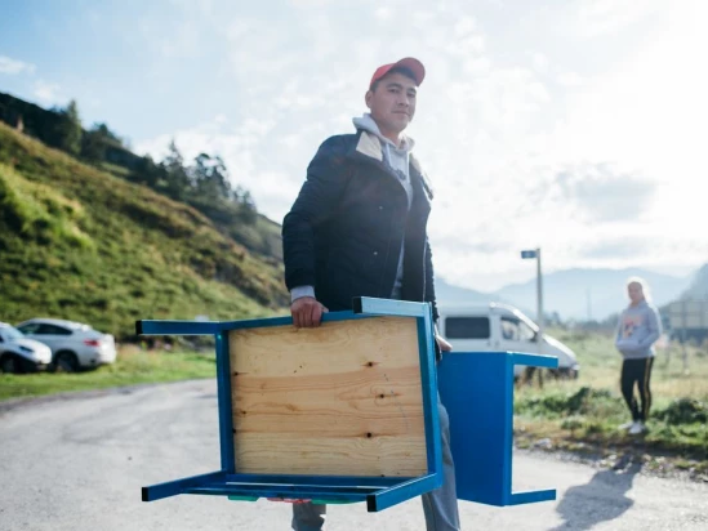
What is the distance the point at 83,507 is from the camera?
5013 mm

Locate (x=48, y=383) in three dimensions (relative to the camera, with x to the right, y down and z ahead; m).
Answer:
(-7.63, 2.94, 17.27)

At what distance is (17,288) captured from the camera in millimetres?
34923

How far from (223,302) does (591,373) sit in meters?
34.9

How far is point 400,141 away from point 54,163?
63971mm

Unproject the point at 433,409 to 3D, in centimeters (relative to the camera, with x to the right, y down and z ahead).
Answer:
(30, 54, 257)

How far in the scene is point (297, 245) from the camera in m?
2.91

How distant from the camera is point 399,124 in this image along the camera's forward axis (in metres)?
3.20

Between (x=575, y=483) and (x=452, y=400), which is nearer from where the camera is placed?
(x=452, y=400)

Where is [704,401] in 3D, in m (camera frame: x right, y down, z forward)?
(4.77, 1.85, 9.39)

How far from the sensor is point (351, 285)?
301cm

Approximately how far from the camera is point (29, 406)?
12509 mm

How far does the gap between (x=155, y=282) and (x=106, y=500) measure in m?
43.8

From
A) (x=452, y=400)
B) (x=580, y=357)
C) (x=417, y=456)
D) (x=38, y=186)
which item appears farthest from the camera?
(x=38, y=186)

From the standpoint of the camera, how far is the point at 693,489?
572cm

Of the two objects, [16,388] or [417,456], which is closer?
[417,456]

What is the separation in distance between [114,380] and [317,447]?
1887cm

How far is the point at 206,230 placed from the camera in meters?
72.5

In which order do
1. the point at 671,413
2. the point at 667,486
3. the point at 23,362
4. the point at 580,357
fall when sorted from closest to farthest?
the point at 667,486 < the point at 671,413 < the point at 23,362 < the point at 580,357

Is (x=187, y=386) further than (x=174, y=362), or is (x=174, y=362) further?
(x=174, y=362)

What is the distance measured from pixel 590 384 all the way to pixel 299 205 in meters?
12.0

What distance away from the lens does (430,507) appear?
9.52ft

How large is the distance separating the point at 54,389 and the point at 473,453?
49.8ft
